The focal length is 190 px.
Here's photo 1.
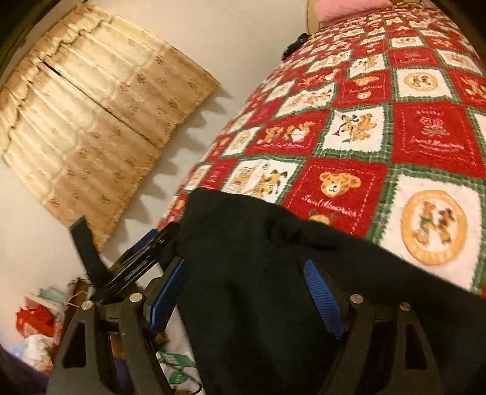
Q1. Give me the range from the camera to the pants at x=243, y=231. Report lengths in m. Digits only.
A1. 0.194

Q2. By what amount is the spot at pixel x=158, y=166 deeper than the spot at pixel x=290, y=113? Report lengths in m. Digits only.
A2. 0.925

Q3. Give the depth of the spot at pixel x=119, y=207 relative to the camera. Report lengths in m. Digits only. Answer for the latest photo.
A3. 1.070

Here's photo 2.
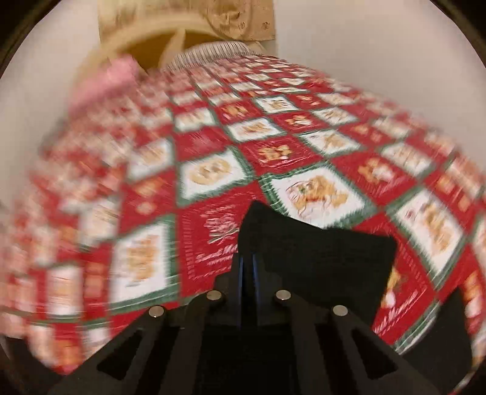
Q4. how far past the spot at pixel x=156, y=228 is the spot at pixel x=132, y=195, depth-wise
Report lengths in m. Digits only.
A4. 0.049

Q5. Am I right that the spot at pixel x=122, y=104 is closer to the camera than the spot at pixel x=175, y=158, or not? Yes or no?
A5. No.

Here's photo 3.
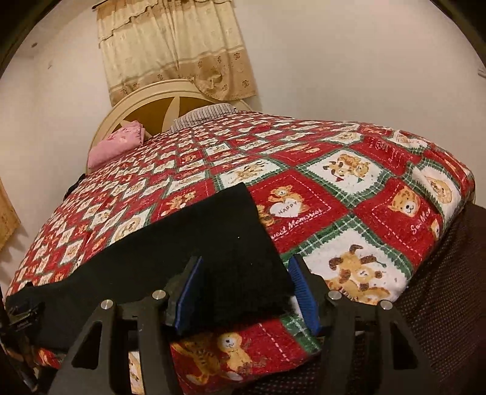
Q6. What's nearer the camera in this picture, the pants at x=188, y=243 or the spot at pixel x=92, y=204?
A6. pants at x=188, y=243

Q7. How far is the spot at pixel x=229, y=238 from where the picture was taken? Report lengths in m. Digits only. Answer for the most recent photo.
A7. 0.139

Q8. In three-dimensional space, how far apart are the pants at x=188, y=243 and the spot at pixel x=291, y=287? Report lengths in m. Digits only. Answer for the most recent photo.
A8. 0.086

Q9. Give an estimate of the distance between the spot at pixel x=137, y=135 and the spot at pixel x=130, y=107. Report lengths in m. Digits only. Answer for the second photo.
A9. 0.326

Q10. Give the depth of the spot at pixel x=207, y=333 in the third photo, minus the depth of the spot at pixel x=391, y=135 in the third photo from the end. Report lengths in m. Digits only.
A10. -0.024

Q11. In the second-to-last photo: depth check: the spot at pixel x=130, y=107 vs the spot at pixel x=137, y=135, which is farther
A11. spot at pixel x=130, y=107

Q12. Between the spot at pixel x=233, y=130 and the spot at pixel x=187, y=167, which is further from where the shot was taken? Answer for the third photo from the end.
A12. spot at pixel x=187, y=167

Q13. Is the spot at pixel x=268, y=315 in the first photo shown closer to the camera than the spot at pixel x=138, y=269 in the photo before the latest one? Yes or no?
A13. Yes.

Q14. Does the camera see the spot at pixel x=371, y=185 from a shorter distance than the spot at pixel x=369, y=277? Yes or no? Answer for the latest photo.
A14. No.

